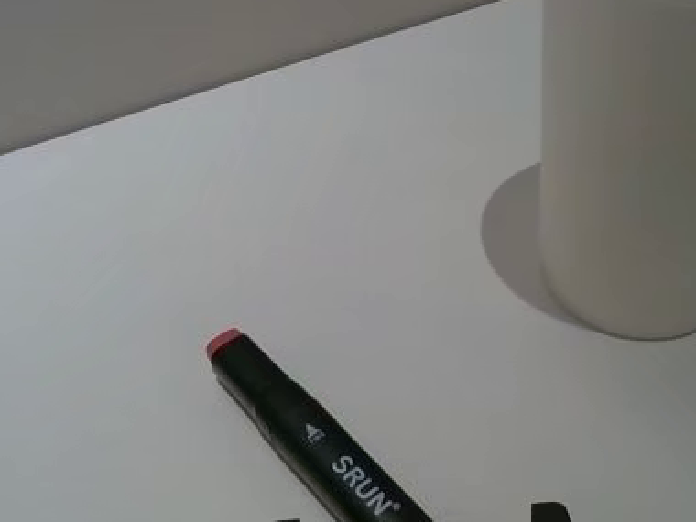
Question: Check if the black marker pen near [369, 510] is closer to camera than pixel [407, 361]. True or false?
Answer: true

Question: Pixel [167, 70] — depth?
Answer: Roughly 32.9 centimetres.

Question: Find the distance between pixel [317, 83] and the camera.
Answer: Roughly 33.6 centimetres from the viewpoint.

Question: Depth to pixel [636, 147], please.
Answer: About 16.3 centimetres from the camera.

Question: distance from camera to pixel [629, 79]?
Answer: I'd estimate 15.1 centimetres.

Question: depth of pixel [469, 213]
Answer: The camera is 26.8 centimetres from pixel [469, 213].

Question: How far away does pixel [539, 110] sit from the point where this was shot?
Answer: About 31.6 centimetres.

